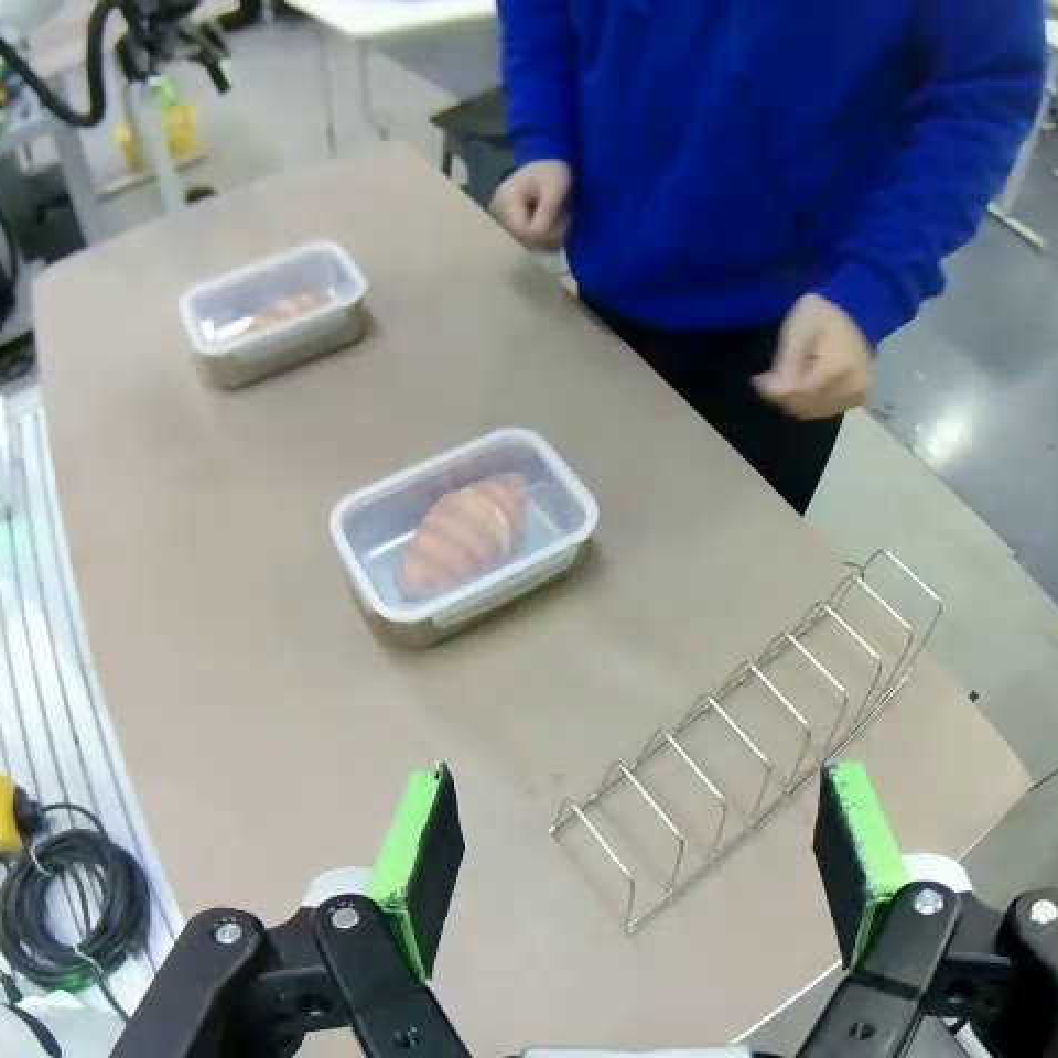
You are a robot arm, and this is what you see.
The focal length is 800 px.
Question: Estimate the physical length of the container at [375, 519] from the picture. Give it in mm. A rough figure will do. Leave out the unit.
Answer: 201

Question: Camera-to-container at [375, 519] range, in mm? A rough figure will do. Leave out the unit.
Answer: 639

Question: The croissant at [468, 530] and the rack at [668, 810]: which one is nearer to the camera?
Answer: rack

